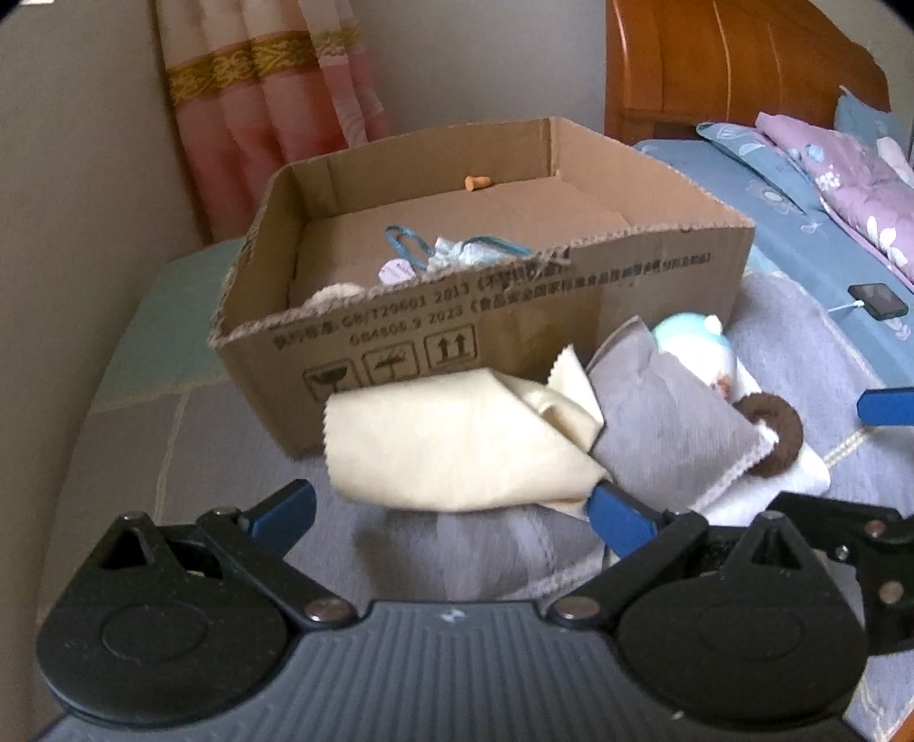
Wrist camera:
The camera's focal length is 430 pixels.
Would the brown scrunchie be in the half of this photo touching the neighbouring image if the neighbour went on the right?
1. yes
2. no
Answer: 1.
If this image were projected onto a see-through screen, is the brown scrunchie on the left or right for viewers behind the screen?
1. right
2. left
Answer: 2.
